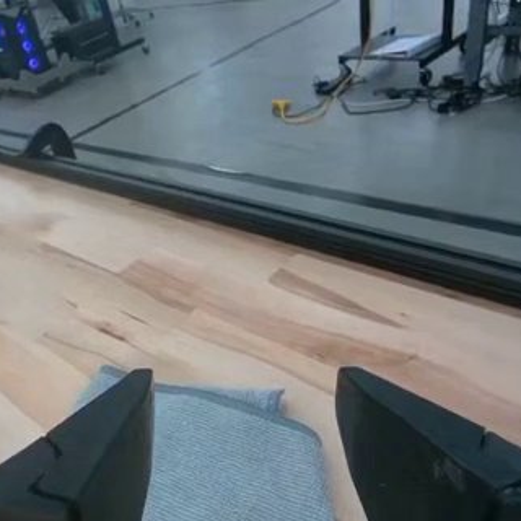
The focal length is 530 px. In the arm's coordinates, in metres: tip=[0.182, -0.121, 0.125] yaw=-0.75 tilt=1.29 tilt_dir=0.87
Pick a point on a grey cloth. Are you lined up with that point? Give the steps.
Grey cloth: pixel (218, 472)
Going straight down, the gripper lands: below the image
Offset right in the image ≈ -0.024 m
Offset up in the image ≈ 0.074 m
Image right, in the arm's axes = (cos(yaw), sin(yaw)) = (cos(-0.75), sin(-0.75)) = (0.732, -0.682)
Image up, in the arm's axes = (-sin(yaw), cos(yaw)) = (0.682, 0.732)
Move = offset right × image right + offset up × image up = -0.024 × (0.732, -0.682) + 0.074 × (0.682, 0.732) = (0.033, 0.071) m
Goal = tip + move = (0.182, -0.121) + (0.033, 0.071) = (0.215, -0.050) m
Distance to move = √(0.033² + 0.071²) = 0.078 m
Lined up (within 0.02 m)? 0.078 ≥ 0.02, so no
